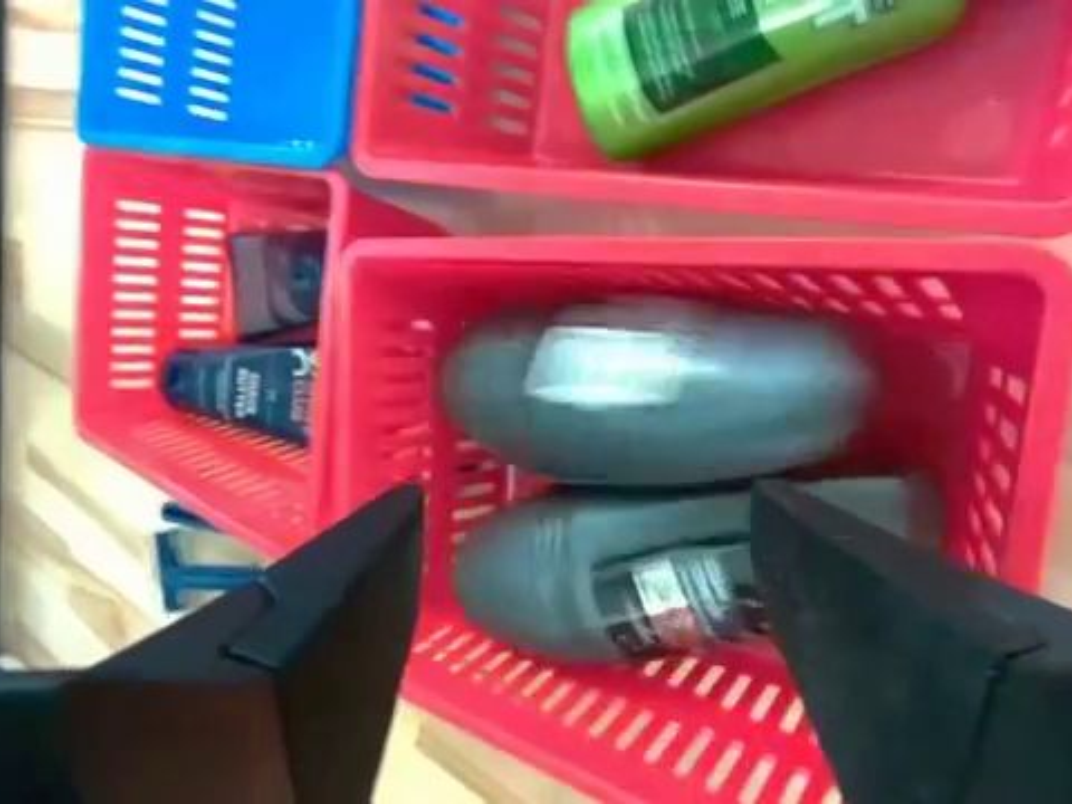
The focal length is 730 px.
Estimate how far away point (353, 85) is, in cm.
17.4
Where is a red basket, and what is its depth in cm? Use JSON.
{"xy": [979, 137], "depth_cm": 14.6}
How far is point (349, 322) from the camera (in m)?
0.183
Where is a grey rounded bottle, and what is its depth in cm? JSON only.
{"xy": [637, 391], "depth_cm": 15.7}
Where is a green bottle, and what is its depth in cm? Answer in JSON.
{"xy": [682, 63], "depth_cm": 15.5}
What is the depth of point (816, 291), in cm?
13.3
